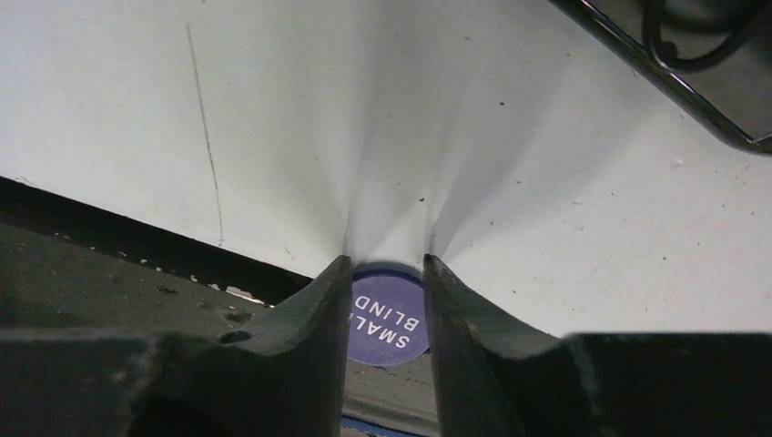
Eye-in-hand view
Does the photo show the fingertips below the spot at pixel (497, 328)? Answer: no
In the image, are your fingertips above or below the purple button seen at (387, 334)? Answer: above
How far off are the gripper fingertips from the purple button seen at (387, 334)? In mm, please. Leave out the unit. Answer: 35
